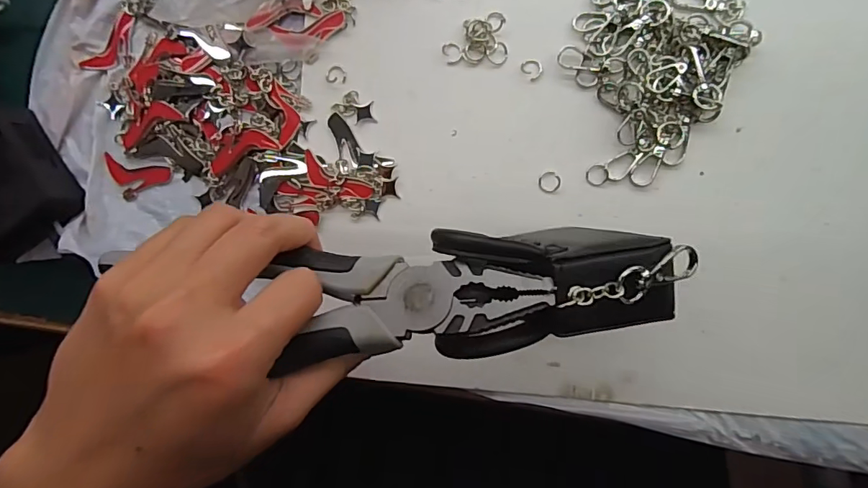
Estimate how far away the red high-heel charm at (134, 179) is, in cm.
31.0
